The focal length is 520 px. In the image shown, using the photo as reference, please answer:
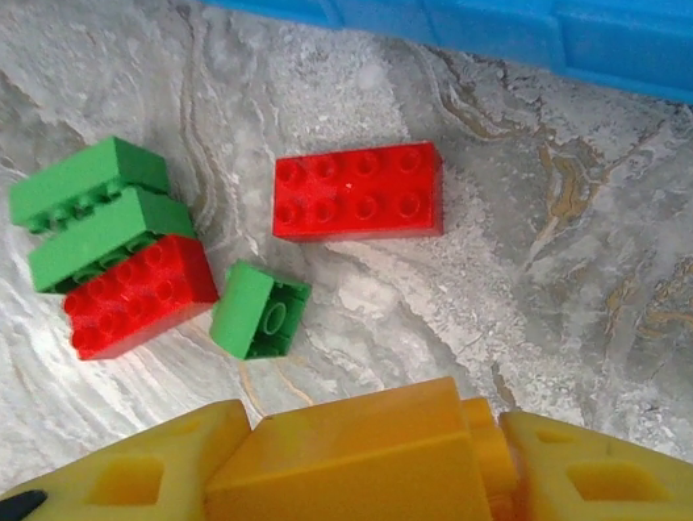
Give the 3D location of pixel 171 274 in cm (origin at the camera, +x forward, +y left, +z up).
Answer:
(21.6, 7.2, -0.6)

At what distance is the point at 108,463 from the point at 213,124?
0.195 m

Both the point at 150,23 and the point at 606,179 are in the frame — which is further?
the point at 150,23

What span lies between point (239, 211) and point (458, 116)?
103mm

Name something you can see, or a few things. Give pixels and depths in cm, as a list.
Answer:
- orange-yellow brick (345,491): 6.9 cm

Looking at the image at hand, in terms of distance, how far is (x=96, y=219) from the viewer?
219 millimetres

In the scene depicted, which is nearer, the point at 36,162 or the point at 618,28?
the point at 618,28

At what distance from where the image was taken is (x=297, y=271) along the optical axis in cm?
21.6

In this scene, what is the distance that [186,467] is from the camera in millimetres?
72

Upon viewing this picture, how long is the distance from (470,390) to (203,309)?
116 mm

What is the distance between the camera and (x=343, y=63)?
8.68 inches

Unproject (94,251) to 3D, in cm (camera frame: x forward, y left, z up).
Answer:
(21.7, 10.4, 0.4)

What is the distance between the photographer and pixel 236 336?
0.188 metres

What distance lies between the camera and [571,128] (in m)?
0.182

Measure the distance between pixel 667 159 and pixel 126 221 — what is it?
0.205 metres

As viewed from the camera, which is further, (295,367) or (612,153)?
(295,367)

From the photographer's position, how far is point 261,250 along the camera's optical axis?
22.4 cm

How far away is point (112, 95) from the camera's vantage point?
0.270 meters
